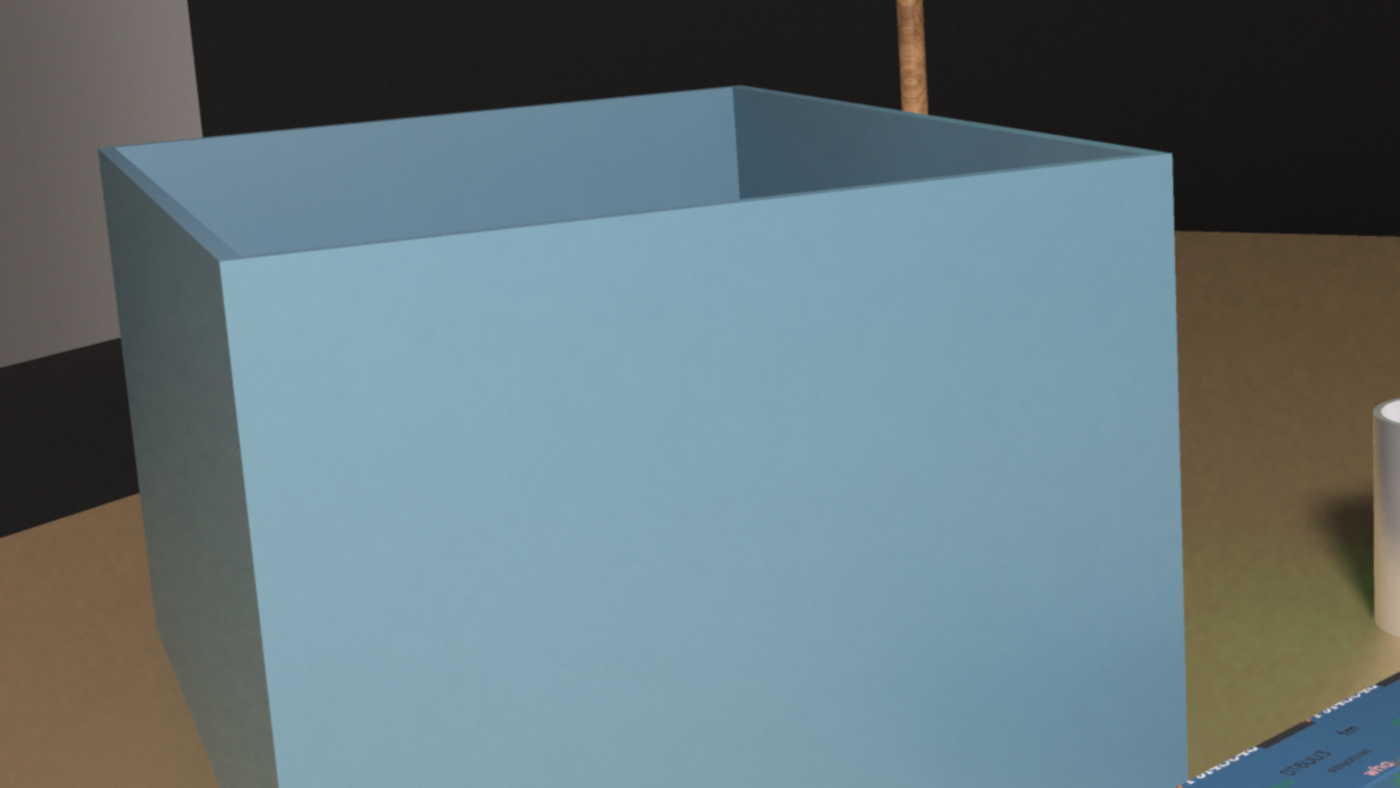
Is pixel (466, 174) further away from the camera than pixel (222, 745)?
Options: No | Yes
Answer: Yes
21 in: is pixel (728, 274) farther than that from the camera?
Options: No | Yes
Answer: Yes
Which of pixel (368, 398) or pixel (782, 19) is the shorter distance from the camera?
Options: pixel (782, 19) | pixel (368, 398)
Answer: pixel (368, 398)
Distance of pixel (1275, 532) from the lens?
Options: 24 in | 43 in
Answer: 43 in
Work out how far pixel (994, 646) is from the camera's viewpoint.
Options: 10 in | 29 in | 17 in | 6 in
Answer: 29 in
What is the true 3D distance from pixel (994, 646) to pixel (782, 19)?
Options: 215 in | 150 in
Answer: 150 in
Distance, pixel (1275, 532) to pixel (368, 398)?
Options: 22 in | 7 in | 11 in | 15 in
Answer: 22 in
